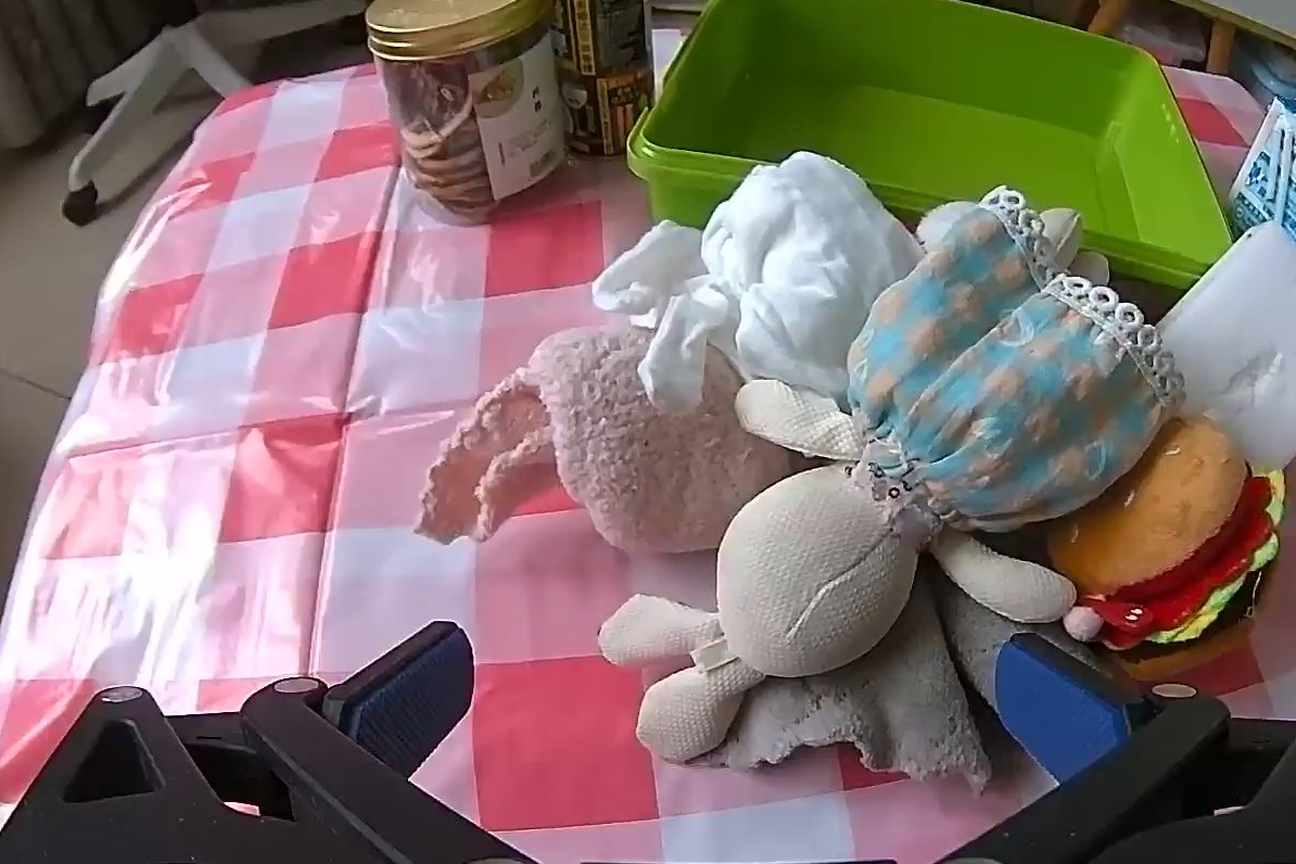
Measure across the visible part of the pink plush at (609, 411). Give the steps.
Real size ≈ 6.3 cm
Opposite edges: (604, 538), (614, 326)
Apparent size = √((614 − 604)² + (538 − 326)²) = 212 px
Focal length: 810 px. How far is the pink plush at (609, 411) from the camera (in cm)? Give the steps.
Depth = focal length × real size / apparent size = 810 × 6.3 / 212 = 24.1 cm
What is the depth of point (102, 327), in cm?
33.4
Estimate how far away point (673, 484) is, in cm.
23.0
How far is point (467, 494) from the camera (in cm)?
24.8
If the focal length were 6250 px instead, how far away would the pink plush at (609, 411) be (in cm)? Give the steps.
Depth = focal length × real size / apparent size = 6250 × 6.3 / 212 = 185.7 cm
